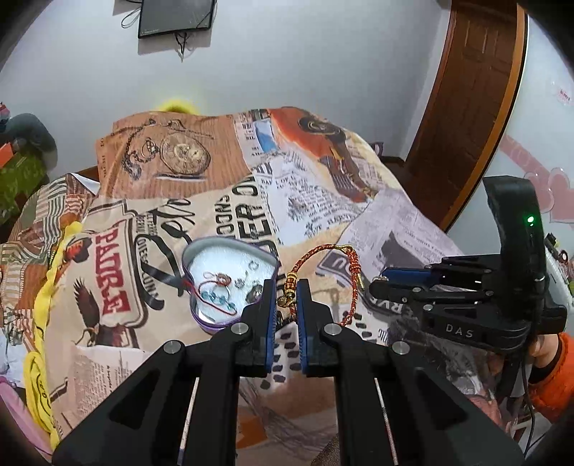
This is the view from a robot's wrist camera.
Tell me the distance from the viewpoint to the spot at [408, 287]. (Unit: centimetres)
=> 15.8 cm
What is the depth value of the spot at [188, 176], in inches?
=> 17.4 in
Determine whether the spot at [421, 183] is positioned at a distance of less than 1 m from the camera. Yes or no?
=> no
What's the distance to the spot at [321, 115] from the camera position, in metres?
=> 1.436 m
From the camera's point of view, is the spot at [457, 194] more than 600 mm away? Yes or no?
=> yes
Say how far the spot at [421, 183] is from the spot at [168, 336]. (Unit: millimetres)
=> 2244 mm
